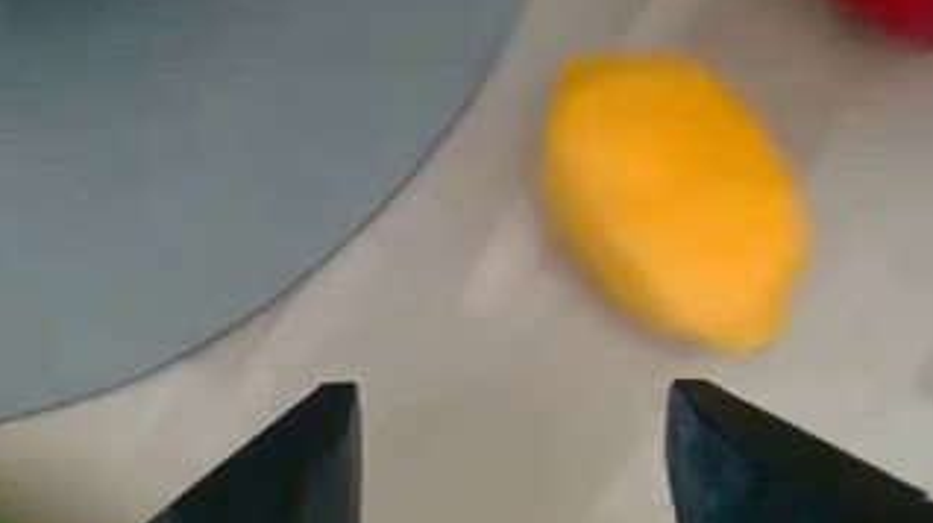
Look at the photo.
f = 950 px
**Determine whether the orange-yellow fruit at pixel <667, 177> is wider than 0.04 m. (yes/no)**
Yes

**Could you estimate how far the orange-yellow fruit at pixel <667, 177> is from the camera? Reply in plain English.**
From the viewpoint of this photo, the orange-yellow fruit at pixel <667, 177> is 0.208 m away.

